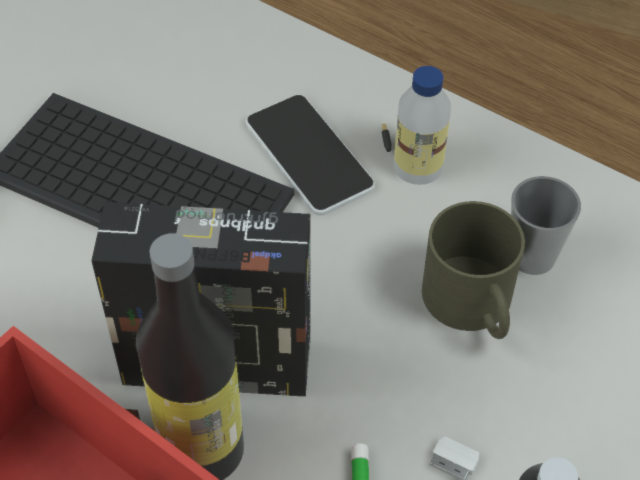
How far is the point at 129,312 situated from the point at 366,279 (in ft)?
0.898

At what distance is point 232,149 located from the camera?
4.271 feet

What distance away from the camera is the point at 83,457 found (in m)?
1.079

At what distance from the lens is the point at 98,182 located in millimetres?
1251

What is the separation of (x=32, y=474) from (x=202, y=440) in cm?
17.8

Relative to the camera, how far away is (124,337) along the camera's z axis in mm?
1057

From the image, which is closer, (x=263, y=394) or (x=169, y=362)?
(x=169, y=362)

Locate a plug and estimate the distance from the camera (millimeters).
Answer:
(454, 458), 1074 millimeters

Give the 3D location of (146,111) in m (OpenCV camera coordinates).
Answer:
(-0.192, -0.142, 1.334)

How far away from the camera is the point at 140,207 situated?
0.998 meters

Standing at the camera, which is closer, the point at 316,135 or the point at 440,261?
the point at 440,261

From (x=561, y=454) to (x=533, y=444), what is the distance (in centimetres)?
2.6

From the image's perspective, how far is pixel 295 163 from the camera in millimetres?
1280

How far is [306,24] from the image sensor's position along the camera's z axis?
4.654 feet

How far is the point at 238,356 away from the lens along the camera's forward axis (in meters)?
1.070

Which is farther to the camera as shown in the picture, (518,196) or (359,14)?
(359,14)

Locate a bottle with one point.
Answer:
[422,128]

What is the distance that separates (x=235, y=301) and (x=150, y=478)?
0.572ft

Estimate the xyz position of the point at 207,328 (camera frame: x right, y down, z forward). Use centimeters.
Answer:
(-8.5, 6.7, 90.7)
